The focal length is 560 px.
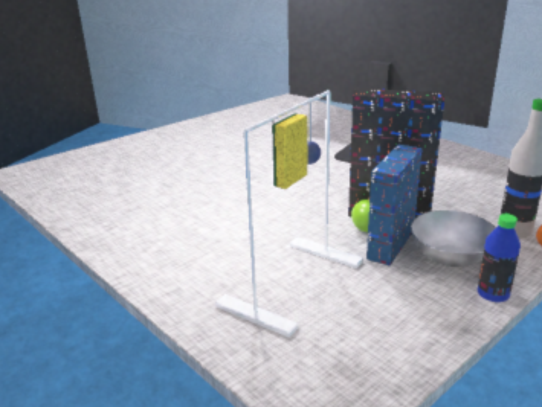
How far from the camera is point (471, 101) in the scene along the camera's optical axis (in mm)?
1398

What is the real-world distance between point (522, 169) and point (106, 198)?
98.3cm

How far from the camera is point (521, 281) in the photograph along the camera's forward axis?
1.048 m

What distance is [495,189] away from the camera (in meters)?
1.408

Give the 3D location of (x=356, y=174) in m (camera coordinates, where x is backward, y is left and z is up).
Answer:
(-1.250, -0.196, 0.066)

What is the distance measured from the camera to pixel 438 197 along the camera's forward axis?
137.9 centimetres

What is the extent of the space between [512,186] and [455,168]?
1.261 feet

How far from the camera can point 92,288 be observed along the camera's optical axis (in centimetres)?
252.2

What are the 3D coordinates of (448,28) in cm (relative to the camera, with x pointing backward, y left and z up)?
(-136.0, -44.3, 43.8)

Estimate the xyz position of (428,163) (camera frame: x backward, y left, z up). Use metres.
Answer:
(-1.199, -0.347, 0.088)

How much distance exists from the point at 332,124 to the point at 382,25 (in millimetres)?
487

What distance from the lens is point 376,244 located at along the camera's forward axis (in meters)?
1.107

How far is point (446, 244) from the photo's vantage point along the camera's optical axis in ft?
3.837

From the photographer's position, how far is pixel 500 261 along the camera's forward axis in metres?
0.955

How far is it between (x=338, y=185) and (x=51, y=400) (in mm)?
1264

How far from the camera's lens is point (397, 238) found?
1.118m
